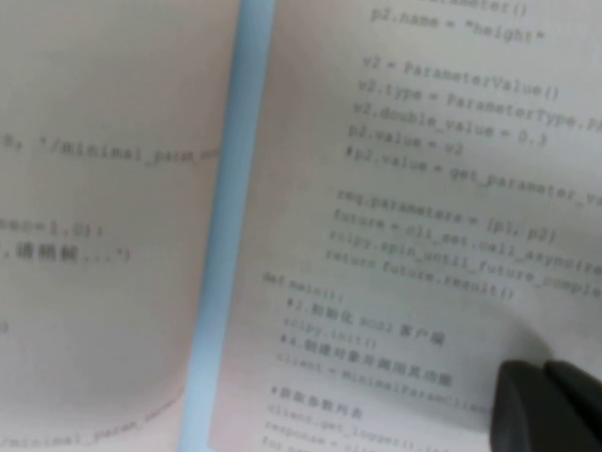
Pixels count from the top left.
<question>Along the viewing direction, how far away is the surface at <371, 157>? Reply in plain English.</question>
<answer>From the viewpoint of this photo, the surface at <371, 157> is 12 cm away.</answer>
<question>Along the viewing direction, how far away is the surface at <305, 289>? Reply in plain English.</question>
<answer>From the viewpoint of this photo, the surface at <305, 289> is 12 cm away.</answer>
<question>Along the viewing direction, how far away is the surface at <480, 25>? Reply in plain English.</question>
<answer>From the viewpoint of this photo, the surface at <480, 25> is 11 cm away.</answer>
